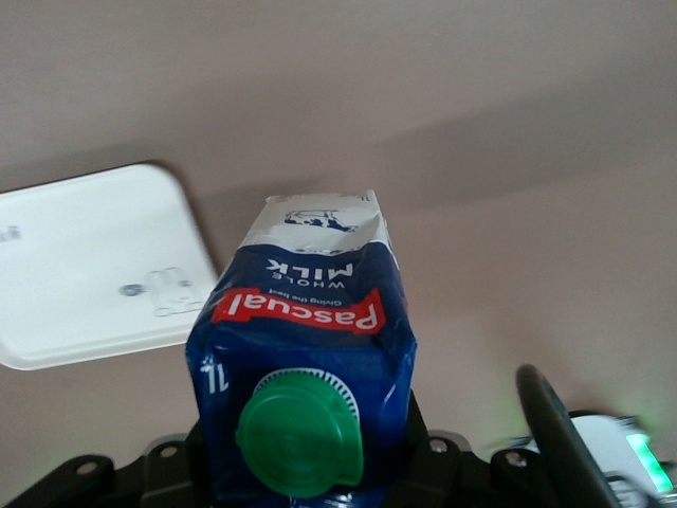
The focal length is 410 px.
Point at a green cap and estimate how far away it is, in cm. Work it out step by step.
Position in the image: (298, 440)
Endpoints: (235, 433), (361, 433)
Apparent span = 361 - 235 = 126 px
True span: about 2.8 cm
Distance = focal length * true span / apparent span = 410 * 2.8 / 126 = 9.1 cm
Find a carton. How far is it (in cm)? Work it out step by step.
Position in the image: (300, 339)
Endpoints: (186, 349), (416, 349)
Apparent span = 416 - 186 = 230 px
True span: about 5.3 cm
Distance = focal length * true span / apparent span = 410 * 5.3 / 230 = 9.4 cm
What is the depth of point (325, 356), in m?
0.092
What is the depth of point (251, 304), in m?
0.106
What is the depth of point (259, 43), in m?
0.351
